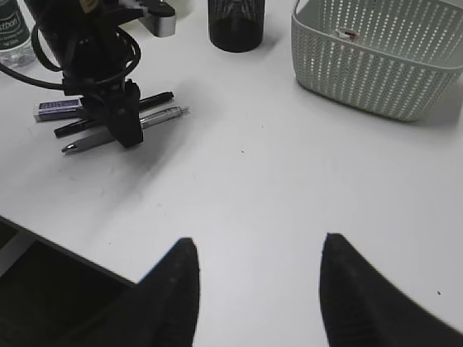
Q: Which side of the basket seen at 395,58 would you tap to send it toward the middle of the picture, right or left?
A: Right.
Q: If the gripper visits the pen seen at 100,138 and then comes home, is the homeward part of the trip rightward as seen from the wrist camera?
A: Yes.
